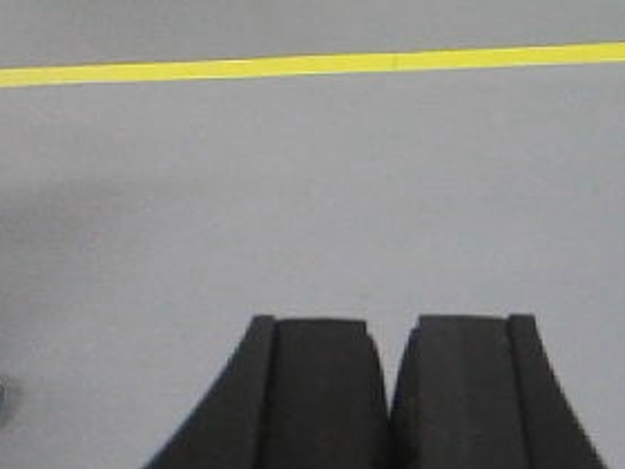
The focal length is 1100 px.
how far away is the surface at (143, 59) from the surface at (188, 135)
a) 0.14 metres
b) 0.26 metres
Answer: b
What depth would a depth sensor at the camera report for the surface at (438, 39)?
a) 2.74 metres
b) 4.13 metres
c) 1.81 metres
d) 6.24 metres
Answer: c
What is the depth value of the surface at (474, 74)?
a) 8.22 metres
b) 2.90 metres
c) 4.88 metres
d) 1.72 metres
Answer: d
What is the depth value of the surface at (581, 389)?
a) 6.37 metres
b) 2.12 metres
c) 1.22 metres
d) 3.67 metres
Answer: c
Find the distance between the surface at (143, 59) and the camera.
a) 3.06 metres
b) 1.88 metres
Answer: b
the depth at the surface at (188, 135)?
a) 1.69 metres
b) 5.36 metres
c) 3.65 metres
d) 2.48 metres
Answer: a
